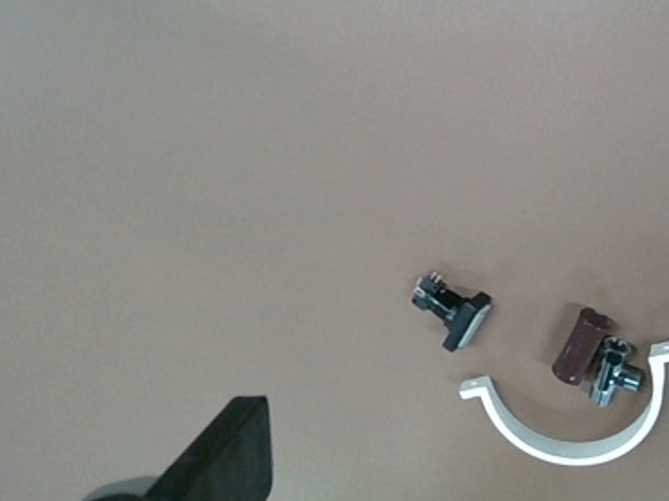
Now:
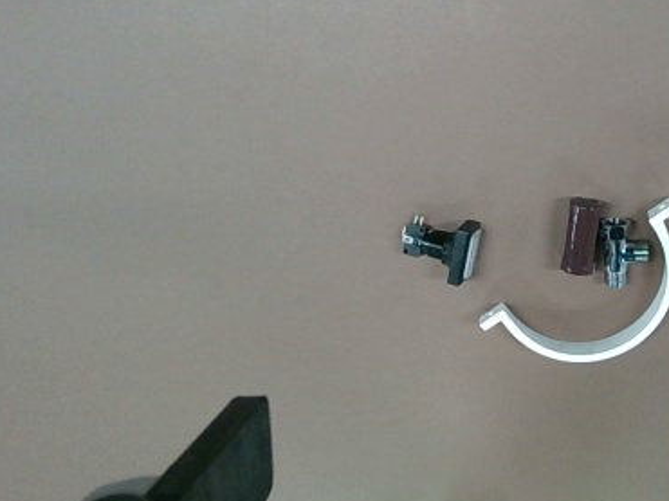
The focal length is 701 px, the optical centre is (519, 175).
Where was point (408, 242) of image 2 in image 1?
[419, 294]
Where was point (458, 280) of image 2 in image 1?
[453, 347]
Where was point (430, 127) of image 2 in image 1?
[474, 196]
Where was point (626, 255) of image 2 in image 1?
[617, 379]
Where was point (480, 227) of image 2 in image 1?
[490, 303]
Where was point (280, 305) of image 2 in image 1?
[287, 304]
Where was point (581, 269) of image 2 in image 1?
[571, 375]
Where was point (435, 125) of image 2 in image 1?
[479, 196]
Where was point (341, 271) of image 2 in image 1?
[351, 294]
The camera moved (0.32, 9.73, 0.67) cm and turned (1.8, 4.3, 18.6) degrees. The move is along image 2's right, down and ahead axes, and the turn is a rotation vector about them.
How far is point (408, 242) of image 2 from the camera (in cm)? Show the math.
Same point in image 1: (419, 294)
Lens distortion: small
With the camera's turn undone = (419, 294) rotated by (-1.8, -4.3, -18.6) degrees = (413, 353)
Disparity in y = 353 - 242 = 111 px
Pixels from centre = 353 - 175 = 178 px
Depth = (focal length * move down - pixels from centre * move ahead) / disparity = (701 * 9.73 - 178 * 0.67) / 111 = (6820.73 - 119.26) / 111 = 6701.47 / 111 = 60.4 cm
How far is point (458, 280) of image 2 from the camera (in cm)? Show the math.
Same point in image 1: (453, 347)
Lens distortion: small
With the camera's turn undone = (453, 347) rotated by (-1.8, -4.3, -18.6) degrees = (463, 392)
Disparity in y = 392 - 280 = 112 px
Pixels from centre = 392 - 175 = 217 px
Depth = (focal length * move down - pixels from centre * move ahead) / disparity = (701 * 9.73 - 217 * 0.67) / 112 = (6820.73 - 145.39) / 112 = 6675.34 / 112 = 59.6 cm
